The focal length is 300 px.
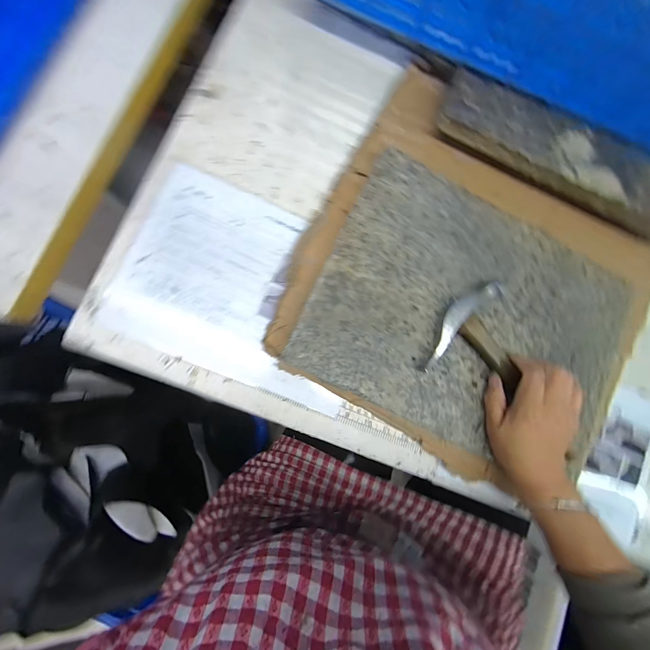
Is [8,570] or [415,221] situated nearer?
[415,221]

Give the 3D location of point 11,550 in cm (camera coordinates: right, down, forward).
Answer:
(-48.8, 34.9, 47.1)

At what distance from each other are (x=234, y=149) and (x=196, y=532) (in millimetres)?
580

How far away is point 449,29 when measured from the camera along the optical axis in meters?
0.333

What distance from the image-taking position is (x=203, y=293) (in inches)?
13.93

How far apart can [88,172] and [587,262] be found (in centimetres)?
64.7

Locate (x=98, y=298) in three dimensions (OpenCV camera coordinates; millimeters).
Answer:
(-257, -31, 335)

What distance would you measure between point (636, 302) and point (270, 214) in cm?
52.3

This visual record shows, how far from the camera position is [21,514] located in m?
0.483

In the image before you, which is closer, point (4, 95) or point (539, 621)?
point (4, 95)

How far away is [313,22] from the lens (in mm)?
391

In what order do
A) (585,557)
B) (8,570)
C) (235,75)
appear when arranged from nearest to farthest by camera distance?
(585,557), (235,75), (8,570)

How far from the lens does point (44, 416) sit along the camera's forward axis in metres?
0.569

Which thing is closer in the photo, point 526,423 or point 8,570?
point 526,423

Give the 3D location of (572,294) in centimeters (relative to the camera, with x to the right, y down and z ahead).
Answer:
(33.0, -4.1, 40.3)

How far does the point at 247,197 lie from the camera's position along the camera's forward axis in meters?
0.364

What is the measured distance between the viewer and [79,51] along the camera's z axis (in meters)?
0.350

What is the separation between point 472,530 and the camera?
0.453 metres

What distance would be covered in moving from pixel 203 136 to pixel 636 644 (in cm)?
66.5

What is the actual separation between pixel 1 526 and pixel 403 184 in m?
0.795

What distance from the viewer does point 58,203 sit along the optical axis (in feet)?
1.144

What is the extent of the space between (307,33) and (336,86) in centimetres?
8.2

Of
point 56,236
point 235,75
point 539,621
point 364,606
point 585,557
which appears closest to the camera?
point 364,606
